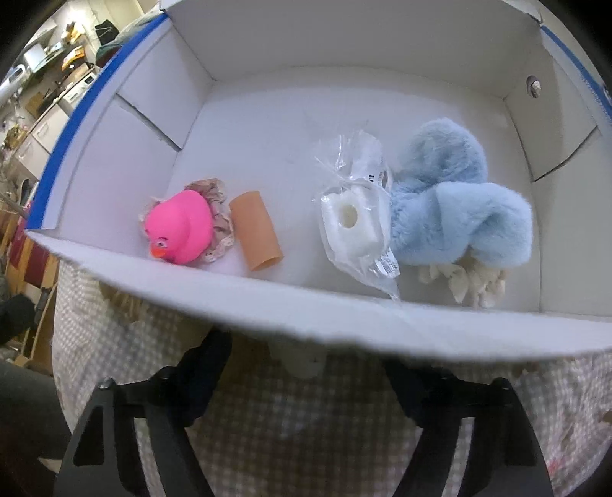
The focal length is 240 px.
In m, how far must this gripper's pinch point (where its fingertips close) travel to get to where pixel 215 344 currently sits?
0.054

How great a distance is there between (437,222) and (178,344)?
161 mm

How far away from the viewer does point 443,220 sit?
81 millimetres

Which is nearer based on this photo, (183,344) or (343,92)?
(183,344)

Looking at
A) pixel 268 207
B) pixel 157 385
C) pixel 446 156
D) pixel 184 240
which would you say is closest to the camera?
pixel 157 385

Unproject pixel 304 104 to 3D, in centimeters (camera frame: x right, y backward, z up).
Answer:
(0.0, -16.8, 13.7)

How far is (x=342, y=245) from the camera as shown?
0.072 meters

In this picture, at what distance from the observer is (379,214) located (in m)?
0.068

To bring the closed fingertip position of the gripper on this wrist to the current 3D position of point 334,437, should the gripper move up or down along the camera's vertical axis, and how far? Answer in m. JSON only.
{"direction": "down", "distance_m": 0.053}

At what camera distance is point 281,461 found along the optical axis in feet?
0.298

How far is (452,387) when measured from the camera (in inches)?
2.43

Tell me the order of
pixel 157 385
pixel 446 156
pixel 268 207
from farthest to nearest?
pixel 268 207, pixel 446 156, pixel 157 385

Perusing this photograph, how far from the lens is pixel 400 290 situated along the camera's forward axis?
124 millimetres

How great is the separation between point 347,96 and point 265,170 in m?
0.099

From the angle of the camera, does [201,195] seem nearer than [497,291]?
No

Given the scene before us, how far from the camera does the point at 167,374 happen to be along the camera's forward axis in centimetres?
6.9

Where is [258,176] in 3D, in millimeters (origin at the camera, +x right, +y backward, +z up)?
(-34, -162, 65)

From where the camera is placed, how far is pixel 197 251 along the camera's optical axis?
0.454 ft

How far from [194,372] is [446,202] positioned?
11.6 centimetres

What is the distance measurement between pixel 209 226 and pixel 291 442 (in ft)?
0.447

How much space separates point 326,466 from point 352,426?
0.088 ft

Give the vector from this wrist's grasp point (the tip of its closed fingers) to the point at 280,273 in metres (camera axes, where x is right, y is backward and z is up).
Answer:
(-0.015, -0.016, 0.031)

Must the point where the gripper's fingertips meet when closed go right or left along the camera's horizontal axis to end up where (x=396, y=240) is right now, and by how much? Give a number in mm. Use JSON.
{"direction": "right", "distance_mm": 40}

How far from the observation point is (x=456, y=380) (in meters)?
0.065

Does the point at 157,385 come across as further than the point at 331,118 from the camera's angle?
No

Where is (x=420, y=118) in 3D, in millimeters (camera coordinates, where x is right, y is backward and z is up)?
(94, -146, 118)

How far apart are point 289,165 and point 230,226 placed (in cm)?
6.0
